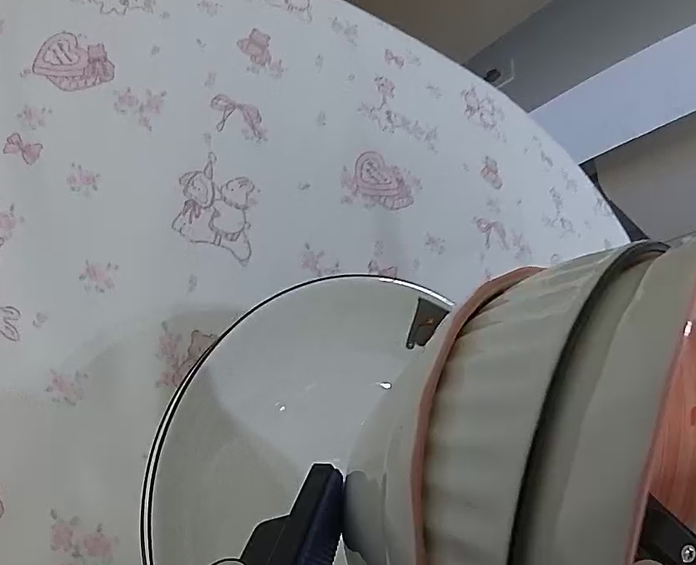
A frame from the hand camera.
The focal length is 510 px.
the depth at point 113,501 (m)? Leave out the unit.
0.166

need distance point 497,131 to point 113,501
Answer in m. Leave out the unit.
0.391

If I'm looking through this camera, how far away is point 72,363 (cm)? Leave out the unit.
17.6

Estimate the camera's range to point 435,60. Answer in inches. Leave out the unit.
15.5

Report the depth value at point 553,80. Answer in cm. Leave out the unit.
108.3

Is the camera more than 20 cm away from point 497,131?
Yes.

